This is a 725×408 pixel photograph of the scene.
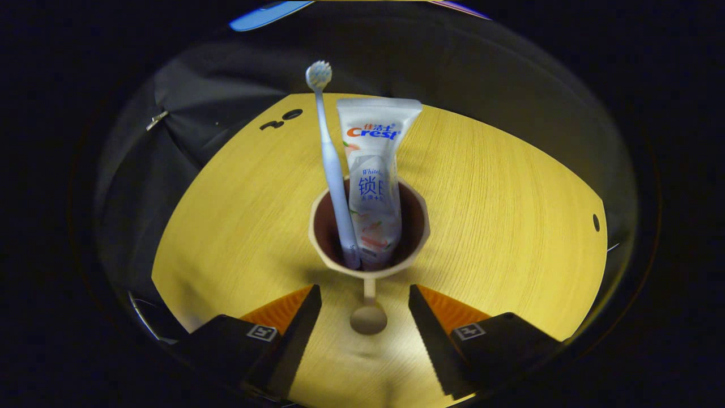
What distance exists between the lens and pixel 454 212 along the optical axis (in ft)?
0.714

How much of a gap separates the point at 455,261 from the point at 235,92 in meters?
0.750

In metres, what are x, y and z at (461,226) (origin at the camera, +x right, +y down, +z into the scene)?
(0.125, 0.026, 0.207)

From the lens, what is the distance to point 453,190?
9.26 inches

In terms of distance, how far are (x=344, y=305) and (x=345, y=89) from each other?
53.2 centimetres

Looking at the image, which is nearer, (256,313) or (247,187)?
(256,313)

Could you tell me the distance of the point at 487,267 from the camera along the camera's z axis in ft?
0.577

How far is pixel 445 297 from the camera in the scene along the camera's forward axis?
0.366 ft

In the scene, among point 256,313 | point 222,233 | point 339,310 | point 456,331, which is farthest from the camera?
point 222,233

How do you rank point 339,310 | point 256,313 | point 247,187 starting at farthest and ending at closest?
1. point 247,187
2. point 339,310
3. point 256,313

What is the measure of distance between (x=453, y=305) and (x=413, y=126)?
34.0cm

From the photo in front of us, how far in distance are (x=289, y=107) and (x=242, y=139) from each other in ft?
0.555

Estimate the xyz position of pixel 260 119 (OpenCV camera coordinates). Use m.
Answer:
(-0.290, -0.286, 0.395)

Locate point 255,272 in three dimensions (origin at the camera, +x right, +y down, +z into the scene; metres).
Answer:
(-0.144, 0.096, 0.201)

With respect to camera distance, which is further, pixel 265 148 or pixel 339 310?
pixel 265 148

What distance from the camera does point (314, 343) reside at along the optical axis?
0.495 ft

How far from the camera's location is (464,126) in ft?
1.024

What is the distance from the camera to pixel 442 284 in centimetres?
17.5

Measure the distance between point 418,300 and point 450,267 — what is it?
0.291 ft

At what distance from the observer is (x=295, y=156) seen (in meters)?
0.297

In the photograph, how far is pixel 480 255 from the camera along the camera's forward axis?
185 millimetres

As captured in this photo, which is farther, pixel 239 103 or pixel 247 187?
pixel 239 103

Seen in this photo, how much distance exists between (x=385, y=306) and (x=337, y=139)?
0.308 meters
